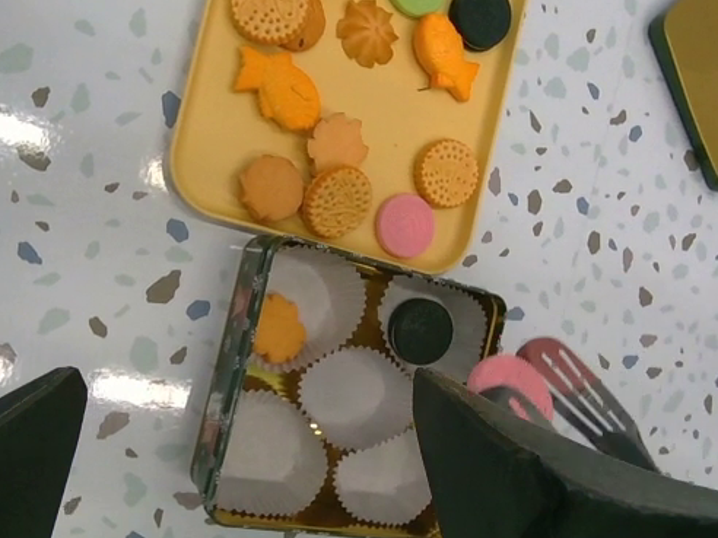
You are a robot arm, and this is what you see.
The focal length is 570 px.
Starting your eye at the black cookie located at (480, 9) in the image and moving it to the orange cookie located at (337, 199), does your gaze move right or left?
left
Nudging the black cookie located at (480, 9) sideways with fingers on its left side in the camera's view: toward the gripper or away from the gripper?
away from the gripper
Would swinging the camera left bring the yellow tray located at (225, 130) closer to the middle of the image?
yes
